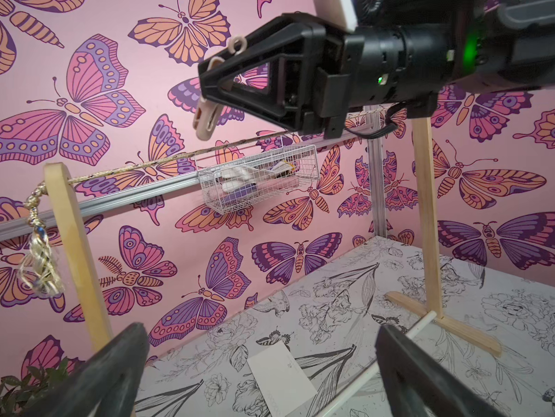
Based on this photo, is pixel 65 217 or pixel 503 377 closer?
pixel 65 217

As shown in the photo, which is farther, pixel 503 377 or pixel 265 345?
pixel 265 345

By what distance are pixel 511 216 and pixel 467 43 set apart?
67.9cm

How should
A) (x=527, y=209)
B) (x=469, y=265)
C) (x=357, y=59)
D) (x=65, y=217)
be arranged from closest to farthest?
(x=357, y=59)
(x=65, y=217)
(x=527, y=209)
(x=469, y=265)

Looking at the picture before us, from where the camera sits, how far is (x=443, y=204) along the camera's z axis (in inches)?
30.71

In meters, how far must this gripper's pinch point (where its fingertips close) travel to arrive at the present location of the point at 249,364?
0.515

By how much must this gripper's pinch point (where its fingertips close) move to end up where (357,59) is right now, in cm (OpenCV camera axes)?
(5.7, -13.8, 5.5)

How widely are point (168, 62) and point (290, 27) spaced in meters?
0.514

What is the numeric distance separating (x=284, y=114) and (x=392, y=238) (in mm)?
945

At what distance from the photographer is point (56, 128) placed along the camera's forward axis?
1.427 ft

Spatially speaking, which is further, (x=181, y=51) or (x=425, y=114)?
(x=181, y=51)

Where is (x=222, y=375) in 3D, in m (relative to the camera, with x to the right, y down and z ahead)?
(-0.122, 0.341, 0.509)

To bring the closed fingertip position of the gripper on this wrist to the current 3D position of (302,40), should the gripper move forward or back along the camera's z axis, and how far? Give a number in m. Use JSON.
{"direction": "forward", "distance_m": 0.049}

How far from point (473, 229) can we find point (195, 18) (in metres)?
0.945

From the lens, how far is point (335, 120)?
17.4cm

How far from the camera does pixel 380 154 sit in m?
0.898

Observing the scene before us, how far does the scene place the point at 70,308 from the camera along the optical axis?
486 millimetres

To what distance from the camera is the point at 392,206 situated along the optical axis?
0.935 metres

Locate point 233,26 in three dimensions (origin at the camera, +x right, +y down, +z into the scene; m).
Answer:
(-0.116, -0.450, 0.601)

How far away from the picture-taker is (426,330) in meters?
0.538

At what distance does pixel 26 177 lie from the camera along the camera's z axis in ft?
1.374

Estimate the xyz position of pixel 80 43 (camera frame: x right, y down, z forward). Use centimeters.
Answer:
(-39.8, -31.2, 44.1)

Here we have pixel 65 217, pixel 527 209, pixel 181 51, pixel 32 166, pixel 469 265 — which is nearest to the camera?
pixel 65 217

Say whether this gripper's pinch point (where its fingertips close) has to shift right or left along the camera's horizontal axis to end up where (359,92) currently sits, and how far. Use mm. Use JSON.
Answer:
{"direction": "right", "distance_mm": 67}

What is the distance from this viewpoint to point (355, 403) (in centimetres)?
42.5

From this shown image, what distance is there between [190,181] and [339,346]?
1.630 ft

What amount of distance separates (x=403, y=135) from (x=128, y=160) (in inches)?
32.78
